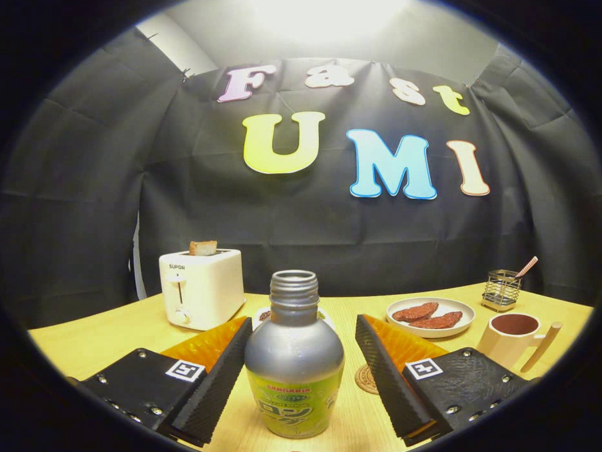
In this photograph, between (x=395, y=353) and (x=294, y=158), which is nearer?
(x=395, y=353)

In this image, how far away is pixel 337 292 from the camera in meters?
0.635

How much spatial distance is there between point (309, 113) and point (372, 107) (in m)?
0.264

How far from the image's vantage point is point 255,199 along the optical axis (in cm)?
69.0

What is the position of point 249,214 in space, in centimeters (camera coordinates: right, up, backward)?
(-17.2, 4.4, -68.7)

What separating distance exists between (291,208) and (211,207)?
28.6cm

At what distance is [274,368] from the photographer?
0.289 feet

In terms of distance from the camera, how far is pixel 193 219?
70.4 centimetres

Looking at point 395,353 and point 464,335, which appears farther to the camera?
point 464,335

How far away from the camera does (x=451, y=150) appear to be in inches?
25.79

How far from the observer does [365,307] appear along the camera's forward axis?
0.482 metres

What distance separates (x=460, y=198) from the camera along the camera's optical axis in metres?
0.632

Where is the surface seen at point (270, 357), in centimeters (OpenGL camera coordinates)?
(-1.7, -8.2, -9.3)

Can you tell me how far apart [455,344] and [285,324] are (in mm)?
337

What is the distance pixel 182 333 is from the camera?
28.0 cm

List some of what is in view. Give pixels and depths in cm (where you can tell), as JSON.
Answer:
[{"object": "bottle", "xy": [294, 363], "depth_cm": 8.9}, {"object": "coaster", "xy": [366, 379]}, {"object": "cup", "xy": [514, 337]}, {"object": "tabletop", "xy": [100, 340]}]

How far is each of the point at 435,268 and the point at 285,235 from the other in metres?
0.539

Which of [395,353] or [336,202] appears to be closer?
[395,353]
